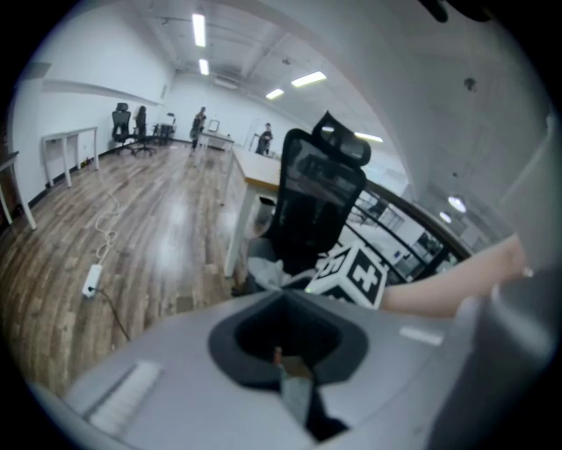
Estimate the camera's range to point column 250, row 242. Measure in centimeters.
About 39.6 centimetres.

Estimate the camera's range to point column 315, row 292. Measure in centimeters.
About 13.7 centimetres.

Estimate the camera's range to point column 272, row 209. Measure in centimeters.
About 164.7 centimetres.

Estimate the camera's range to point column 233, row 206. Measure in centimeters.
About 172.5 centimetres.

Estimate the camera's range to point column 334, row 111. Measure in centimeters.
About 346.7 centimetres.

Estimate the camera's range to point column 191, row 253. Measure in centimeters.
About 91.5 centimetres.

